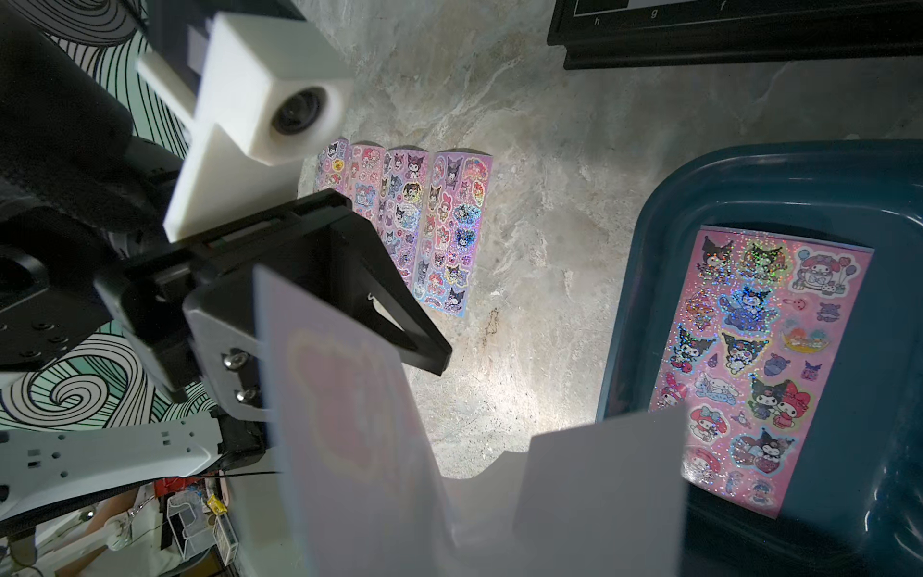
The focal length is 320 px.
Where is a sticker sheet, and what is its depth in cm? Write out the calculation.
Position in the image: (764, 307)
Endpoints: (698, 485), (788, 236)
Size in pixels = √((788 − 698)² + (485 − 236)²) = 265 px
True size ≈ 17.3 cm
Distance from the camera = focal length × true size ÷ size in pixels = 320 × 17.3 ÷ 265 = 20.9 cm
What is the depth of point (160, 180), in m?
0.160
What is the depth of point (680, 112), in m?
0.243
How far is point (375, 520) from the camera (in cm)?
6.9
